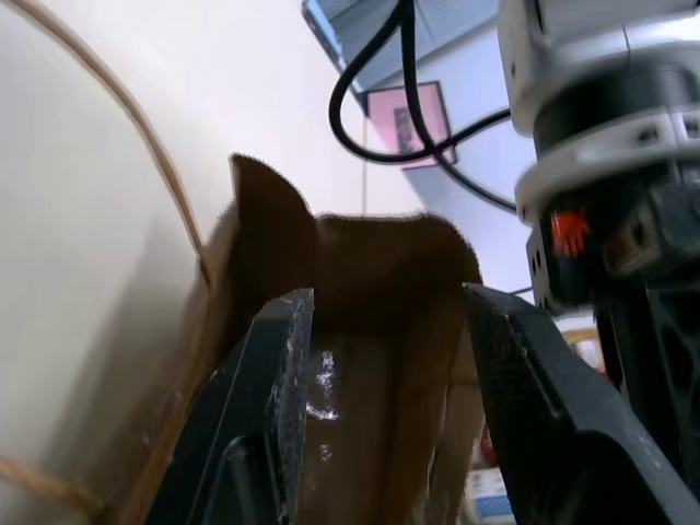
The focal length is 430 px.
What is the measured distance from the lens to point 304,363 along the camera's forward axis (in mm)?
84

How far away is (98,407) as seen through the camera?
7.11 inches

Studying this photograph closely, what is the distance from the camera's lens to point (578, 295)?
0.396 feet

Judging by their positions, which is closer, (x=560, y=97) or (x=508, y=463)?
(x=508, y=463)

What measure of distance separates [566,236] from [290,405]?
97mm

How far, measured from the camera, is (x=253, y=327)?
2.97 inches

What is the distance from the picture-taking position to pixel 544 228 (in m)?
0.133

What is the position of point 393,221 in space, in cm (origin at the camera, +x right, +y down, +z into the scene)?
(1.8, -1.5, 16.3)

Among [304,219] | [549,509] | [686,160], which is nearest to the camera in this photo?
[549,509]

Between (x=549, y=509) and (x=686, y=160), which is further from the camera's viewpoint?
(x=686, y=160)

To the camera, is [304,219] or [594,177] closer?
[594,177]

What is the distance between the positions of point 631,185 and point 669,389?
0.052 metres

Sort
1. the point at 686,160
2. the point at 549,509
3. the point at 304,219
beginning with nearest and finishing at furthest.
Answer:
the point at 549,509, the point at 686,160, the point at 304,219

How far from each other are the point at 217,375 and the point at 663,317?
0.103 m

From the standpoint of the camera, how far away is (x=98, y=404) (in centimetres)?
18.1

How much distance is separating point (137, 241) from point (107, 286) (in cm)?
3.2

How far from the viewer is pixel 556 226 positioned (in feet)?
0.418

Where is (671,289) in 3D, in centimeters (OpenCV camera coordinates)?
(8.0, 0.7, 10.4)

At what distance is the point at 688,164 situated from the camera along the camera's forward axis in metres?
0.106

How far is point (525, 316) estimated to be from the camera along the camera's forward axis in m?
0.074

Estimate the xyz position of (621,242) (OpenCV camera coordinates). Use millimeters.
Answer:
(72, -5, 111)
